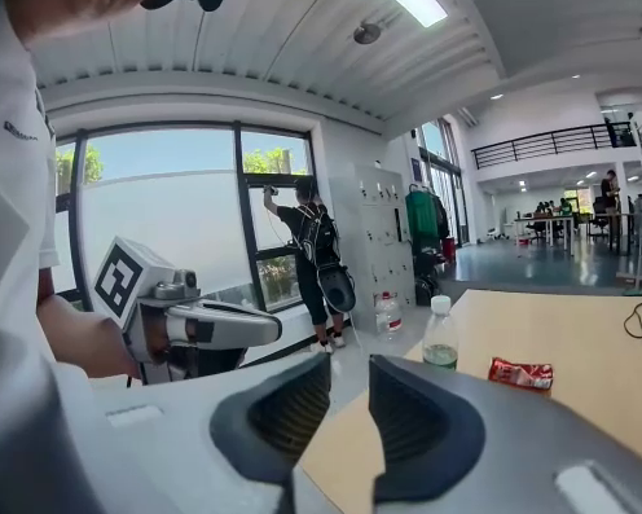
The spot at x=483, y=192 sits 4388 millimeters from the camera.
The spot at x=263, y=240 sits 2059 millimeters from the camera.
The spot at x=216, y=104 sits 1516 millimeters from the camera.
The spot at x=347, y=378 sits 1395 millimeters from the camera.
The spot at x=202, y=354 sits 180 millimeters from the camera.
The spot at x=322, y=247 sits 1605 millimeters from the camera.
